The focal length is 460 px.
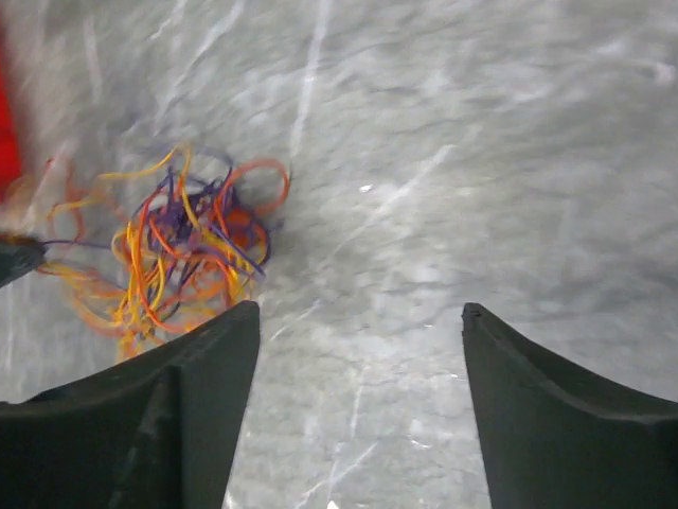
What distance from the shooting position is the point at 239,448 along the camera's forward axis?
0.299 metres

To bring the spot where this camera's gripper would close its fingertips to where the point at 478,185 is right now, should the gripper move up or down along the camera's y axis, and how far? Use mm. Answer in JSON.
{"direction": "up", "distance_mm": 48}

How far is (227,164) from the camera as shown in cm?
27.6

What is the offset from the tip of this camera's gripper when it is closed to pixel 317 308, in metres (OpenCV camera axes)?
(-0.018, 0.011, 0.103)

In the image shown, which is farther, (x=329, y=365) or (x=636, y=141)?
(x=329, y=365)

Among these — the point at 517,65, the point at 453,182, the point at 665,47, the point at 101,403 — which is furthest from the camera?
the point at 453,182

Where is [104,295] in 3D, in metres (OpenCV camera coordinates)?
(-0.177, 0.031, 0.362)

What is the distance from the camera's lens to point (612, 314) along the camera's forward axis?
0.173 m

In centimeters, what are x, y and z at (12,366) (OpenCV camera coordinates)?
(-30.8, 10.6, 45.9)

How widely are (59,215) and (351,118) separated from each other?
0.278 metres

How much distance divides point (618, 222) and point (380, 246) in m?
0.105

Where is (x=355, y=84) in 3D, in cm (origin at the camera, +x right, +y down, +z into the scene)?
(0.8, -8.3, 22.4)

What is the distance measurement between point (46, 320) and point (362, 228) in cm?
32.8

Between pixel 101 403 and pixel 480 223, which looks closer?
pixel 101 403

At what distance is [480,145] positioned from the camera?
19.4 cm

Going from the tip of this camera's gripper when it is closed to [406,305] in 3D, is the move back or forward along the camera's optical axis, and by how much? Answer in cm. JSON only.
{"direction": "forward", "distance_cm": 7.3}

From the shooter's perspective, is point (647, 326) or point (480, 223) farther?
point (480, 223)

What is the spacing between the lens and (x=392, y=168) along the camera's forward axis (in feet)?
0.715

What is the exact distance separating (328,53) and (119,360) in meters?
0.274

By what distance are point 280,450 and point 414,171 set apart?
0.184 m

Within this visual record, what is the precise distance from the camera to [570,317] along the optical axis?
0.181 m

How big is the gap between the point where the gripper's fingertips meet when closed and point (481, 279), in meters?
0.077

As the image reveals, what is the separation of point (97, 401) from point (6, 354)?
488mm

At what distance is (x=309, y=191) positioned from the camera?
0.806 ft

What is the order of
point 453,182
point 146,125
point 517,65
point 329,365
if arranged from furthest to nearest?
point 146,125 → point 329,365 → point 453,182 → point 517,65

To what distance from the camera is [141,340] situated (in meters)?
0.330

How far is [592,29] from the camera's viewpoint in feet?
0.542
